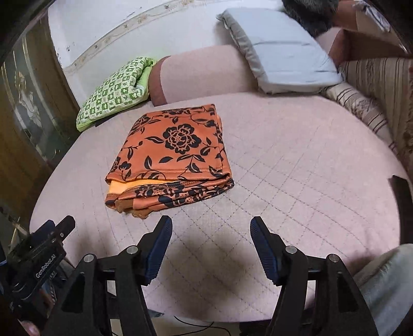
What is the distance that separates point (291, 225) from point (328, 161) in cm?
16.4

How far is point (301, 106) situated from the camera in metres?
0.417

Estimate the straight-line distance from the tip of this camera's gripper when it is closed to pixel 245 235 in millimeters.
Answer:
101

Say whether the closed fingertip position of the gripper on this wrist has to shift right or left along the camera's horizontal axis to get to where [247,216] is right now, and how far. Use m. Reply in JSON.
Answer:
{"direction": "right", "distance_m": 0.054}

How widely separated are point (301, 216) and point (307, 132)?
0.748 feet

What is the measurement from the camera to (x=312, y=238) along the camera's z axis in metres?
0.171

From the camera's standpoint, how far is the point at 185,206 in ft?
0.850

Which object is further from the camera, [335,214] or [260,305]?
[335,214]

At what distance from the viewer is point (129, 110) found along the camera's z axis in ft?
2.218

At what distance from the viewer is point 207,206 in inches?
9.90

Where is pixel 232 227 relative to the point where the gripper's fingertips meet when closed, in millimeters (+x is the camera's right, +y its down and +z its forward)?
(32, 39, 88)

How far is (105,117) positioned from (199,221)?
0.771m

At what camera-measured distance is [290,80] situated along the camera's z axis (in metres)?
0.423

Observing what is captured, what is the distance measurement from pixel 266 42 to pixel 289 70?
0.450 feet

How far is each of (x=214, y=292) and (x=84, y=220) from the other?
0.309m

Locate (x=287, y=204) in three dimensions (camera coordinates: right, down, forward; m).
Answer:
(0.118, 0.047, 0.219)

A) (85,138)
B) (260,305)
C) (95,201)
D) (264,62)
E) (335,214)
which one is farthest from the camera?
(85,138)

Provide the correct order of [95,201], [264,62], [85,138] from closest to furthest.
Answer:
[95,201]
[264,62]
[85,138]

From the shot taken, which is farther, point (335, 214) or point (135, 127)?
point (135, 127)

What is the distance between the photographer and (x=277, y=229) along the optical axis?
0.197 meters

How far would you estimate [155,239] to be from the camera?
8.8 centimetres

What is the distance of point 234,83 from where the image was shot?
57.2cm

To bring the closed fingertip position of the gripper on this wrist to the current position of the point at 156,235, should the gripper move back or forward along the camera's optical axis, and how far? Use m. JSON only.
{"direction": "back", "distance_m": 0.038}

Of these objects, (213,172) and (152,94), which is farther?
(152,94)

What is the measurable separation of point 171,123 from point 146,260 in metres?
0.297

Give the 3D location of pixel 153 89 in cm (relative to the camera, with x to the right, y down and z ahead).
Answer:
(-25.9, -39.0, 64.2)

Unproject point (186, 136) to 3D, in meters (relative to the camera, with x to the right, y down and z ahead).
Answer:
(-0.042, -0.069, 0.293)
